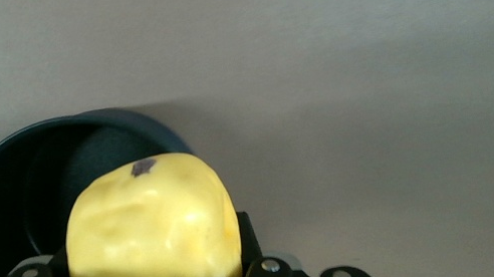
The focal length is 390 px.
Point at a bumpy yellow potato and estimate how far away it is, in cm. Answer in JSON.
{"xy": [152, 247], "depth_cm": 10.8}
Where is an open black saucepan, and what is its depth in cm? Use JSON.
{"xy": [19, 188], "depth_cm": 29.9}
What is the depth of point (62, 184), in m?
0.315
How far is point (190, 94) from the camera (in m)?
0.311
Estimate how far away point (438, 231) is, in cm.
31.3
